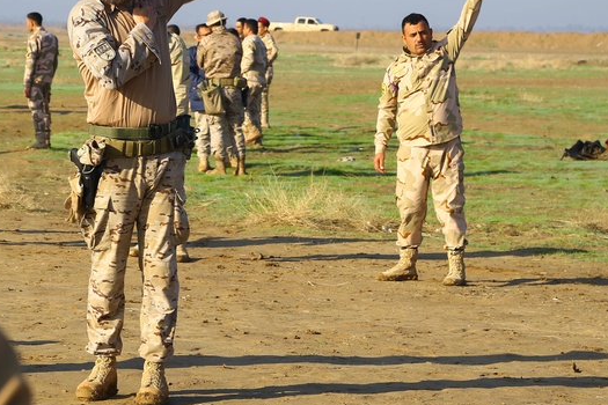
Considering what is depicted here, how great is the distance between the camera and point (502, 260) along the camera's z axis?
43.7 ft

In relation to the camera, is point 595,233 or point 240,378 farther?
point 595,233

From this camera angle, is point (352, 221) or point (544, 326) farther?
point (352, 221)

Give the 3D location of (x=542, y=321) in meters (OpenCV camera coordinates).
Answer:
(1.81, 0.90, 10.40)

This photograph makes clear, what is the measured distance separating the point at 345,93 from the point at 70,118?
13929 millimetres

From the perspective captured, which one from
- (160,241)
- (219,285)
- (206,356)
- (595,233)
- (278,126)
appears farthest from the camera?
(278,126)

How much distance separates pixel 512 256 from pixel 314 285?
2.72m

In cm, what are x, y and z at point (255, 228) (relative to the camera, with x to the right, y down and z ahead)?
(-54, 29, 1523)

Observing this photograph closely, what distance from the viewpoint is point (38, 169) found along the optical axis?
20.6 m

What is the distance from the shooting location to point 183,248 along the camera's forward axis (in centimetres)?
1324

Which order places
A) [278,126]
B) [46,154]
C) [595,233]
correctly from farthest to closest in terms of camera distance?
1. [278,126]
2. [46,154]
3. [595,233]

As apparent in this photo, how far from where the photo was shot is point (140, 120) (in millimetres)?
7027

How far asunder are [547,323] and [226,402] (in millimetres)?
3594

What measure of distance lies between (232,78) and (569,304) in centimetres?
882

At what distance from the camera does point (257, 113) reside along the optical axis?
24.4 metres

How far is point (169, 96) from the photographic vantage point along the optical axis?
23.4 ft

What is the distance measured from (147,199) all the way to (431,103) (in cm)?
480

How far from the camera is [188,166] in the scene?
21785 mm

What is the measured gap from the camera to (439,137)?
11519mm

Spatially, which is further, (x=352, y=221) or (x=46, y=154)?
(x=46, y=154)

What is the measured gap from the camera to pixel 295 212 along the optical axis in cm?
1553

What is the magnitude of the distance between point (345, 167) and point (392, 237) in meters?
6.98

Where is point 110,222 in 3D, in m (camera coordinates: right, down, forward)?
(-1.01, 0.11, 7.09)
